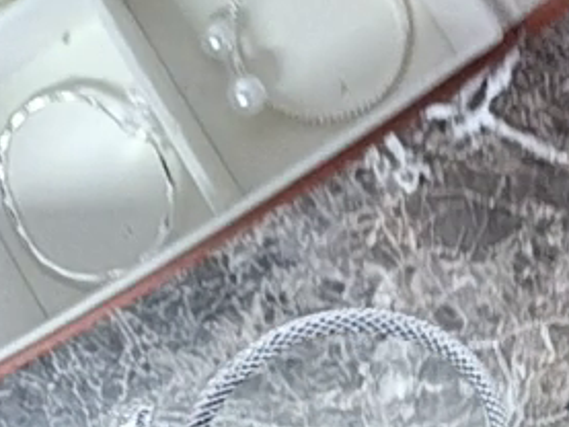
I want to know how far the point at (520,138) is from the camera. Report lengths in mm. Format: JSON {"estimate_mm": 217}
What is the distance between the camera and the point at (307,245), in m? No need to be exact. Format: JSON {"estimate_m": 0.23}
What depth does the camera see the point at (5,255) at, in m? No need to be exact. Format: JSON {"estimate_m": 0.23}
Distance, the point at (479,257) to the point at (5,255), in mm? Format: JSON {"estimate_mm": 158}
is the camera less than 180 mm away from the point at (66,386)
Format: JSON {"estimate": false}
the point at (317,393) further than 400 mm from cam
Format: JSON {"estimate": false}
